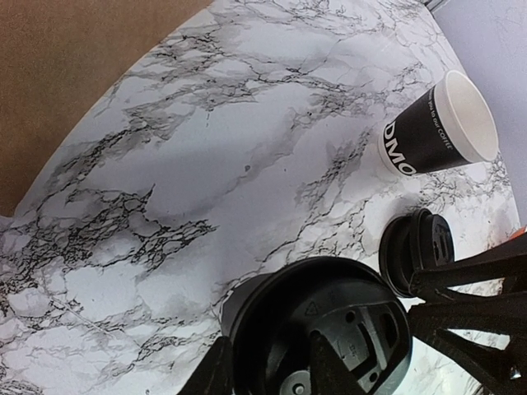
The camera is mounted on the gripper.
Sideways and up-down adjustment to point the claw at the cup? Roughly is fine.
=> Right 145 mm; up 61 mm.
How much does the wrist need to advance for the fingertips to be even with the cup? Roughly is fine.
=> 138 mm.
